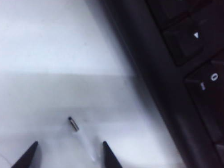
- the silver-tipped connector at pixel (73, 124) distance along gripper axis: 1.4 cm
